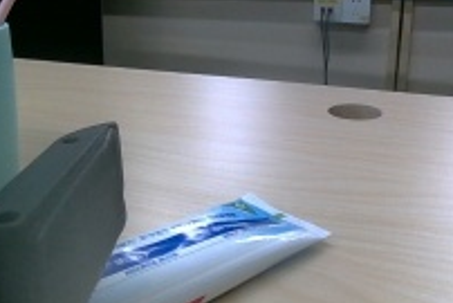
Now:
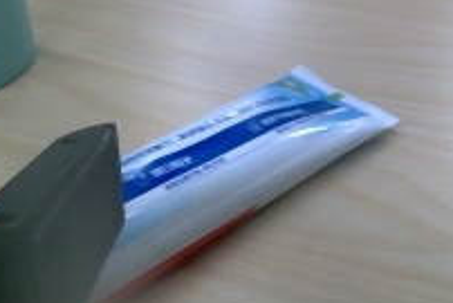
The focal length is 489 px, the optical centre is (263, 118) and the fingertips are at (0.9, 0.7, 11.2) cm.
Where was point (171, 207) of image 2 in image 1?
[129, 289]
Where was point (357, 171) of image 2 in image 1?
[293, 275]
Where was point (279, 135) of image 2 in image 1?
[226, 239]
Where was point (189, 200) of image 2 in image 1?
[145, 284]
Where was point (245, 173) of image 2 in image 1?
[195, 266]
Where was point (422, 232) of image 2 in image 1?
out of view
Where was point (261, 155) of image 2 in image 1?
[209, 253]
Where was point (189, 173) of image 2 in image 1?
[147, 263]
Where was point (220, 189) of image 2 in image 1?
[173, 277]
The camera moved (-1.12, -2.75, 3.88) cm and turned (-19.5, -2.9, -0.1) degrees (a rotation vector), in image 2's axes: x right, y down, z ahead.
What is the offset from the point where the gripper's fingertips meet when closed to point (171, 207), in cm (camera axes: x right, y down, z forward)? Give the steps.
Same point in image 1: (129, 289)
Lens distortion: small
Without the rotation = (129, 289) rotated by (19.5, 2.9, 0.1) degrees = (162, 115)
Disparity in y = 115 − 207 = -92 px
Pixels from centre = 115 − 118 = -3 px
Depth = (focal length × move down − pixels from centre × move ahead) / disparity = (489 × (-2.75) − (-3) × 3.88) / (-92) = (-1344.75 − (-11.64)) / (-92) = -1333.11 / (-92) = 14.5 cm
Right of the camera = (x − centre x) × depth / focal length = (171 − 263) × 14.5 / 489 = -2.7 cm
Down from the camera = (y − centre y) × depth / focal length = (207 − 118) × 14.5 / 489 = 2.6 cm
From the fingertips = (right, down, depth) − fingertips = (-2.7, 2.6, 14.5) − (0.9, 0.7, 11.2) = (-3.6, 1.9, 3.3) cm
Would the fingertips close on that exact spot? no
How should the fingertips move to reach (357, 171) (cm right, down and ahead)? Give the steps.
Same point in image 1: (293, 275)
Lens distortion: small
Without the rotation = (293, 275) rotated by (19.5, 2.9, 0.1) degrees = (316, 104)
Disparity in y = 104 − 171 = -67 px
Pixels from centre = 104 − 118 = -14 px
Depth = (focal length × move down − pixels from centre × move ahead) / disparity = (489 × (-2.75) − (-14) × 3.88) / (-67) = (-1344.75 − (-54.32)) / (-67) = -1290.43 / (-67) = 19.3 cm
Right of the camera = (x − centre x) × depth / focal length = (357 − 263) × 19.3 / 489 = 3.7 cm
Down from the camera = (y − centre y) × depth / focal length = (171 − 118) × 19.3 / 489 = 2.1 cm
From the fingertips = (right, down, depth) − fingertips = (3.7, 2.1, 19.3) − (0.9, 0.7, 11.2) = (2.8, 1.4, 8.1) cm
Would the fingertips close on that exact spot? no
